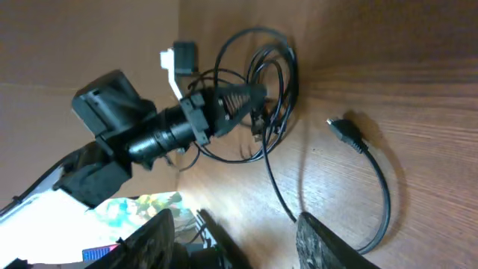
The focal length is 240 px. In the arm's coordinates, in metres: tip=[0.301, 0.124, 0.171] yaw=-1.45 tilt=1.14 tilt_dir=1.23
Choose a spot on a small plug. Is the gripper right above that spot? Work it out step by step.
Small plug: at (342, 127)
Spot straight below the gripper: (457, 179)
Offset right in the picture ≈ -0.096 m
Offset up in the picture ≈ 0.040 m
Picture right, in the arm's axes = (cos(yaw), sin(yaw)) = (cos(-1.45), sin(-1.45)) = (0.121, -0.993)
Picture up, in the arm's axes = (-sin(yaw), cos(yaw)) = (0.993, 0.121)
Move = offset right × picture right + offset up × picture up = -0.096 × (0.121, -0.993) + 0.040 × (0.993, 0.121) = (0.028, 0.100) m
Target = tip + move = (0.301, 0.124) + (0.028, 0.100) = (0.329, 0.224) m
Distance to move = √(0.028² + 0.100²) = 0.104 m
Lined up (within 0.02 m)? 0.104 ≥ 0.02, so no
